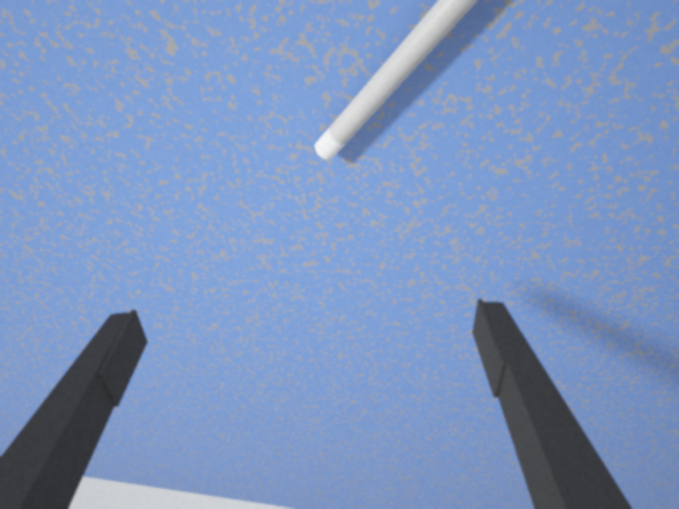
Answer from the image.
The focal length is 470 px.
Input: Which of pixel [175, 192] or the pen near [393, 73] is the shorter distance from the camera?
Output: The pen near [393, 73] is closest.
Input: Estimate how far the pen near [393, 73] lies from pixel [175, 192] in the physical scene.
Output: It's about 119 millimetres.
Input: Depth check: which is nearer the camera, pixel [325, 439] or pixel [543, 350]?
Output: I'd say pixel [543, 350].
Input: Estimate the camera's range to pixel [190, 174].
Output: The depth is 211 millimetres.
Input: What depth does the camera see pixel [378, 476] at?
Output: That's 527 millimetres.
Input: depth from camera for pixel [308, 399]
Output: About 387 millimetres from the camera.
